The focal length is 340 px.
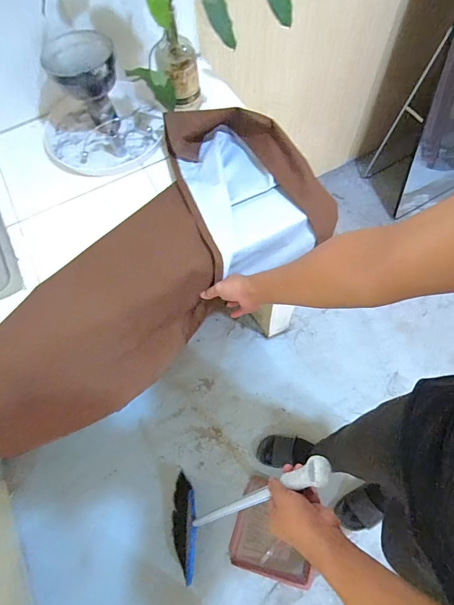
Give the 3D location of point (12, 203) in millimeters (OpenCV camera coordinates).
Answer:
(-499, -230, 795)

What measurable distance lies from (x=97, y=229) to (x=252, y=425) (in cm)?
93.3

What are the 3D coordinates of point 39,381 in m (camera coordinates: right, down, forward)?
(-0.425, 0.179, 0.778)

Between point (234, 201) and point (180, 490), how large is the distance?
1.044m

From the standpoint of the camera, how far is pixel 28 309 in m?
0.697

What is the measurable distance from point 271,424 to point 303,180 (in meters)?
0.922

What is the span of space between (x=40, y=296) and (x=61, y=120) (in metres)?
0.495

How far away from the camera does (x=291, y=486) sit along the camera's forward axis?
0.481m

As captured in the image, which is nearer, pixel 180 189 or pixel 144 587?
pixel 180 189

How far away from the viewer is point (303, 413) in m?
1.332

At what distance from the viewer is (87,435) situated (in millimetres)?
1251

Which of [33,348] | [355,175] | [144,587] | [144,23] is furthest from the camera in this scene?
[355,175]

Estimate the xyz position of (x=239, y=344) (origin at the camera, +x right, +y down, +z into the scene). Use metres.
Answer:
(0.054, 0.177, 1.434)

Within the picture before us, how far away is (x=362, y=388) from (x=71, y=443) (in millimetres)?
1121

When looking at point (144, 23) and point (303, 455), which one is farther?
point (303, 455)

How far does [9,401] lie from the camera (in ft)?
2.492

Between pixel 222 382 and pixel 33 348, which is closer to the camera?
pixel 33 348

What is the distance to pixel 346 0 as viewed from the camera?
1.108 m

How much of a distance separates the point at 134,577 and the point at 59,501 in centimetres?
35.5

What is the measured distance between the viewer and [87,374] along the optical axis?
853mm

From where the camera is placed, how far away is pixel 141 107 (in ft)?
2.963

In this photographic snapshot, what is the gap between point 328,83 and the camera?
1529 millimetres

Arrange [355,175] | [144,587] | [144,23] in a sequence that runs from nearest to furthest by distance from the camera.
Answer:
1. [144,23]
2. [144,587]
3. [355,175]
